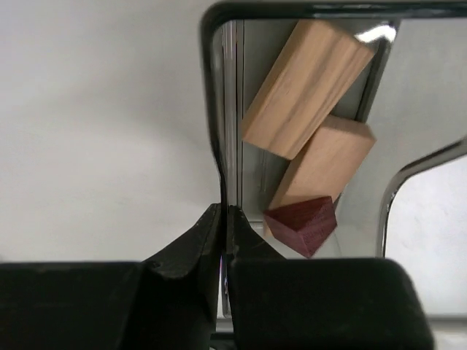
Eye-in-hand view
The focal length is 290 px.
[request] longest dimension the tan block seen at <319, 61>
Reply in plain English.
[reply] The object referred to as the tan block seen at <319, 61> is roughly 58mm long.
[request] please estimate depth for the tan block seen at <319, 61>
Reply in plain English.
[reply] In camera coordinates, the tan block seen at <319, 61> has a depth of 111mm.
[request] Judging by the image, how wide do you think the tan block seen at <319, 61> is? Reply in plain English.
[reply] The estimated width of the tan block seen at <319, 61> is 31mm.
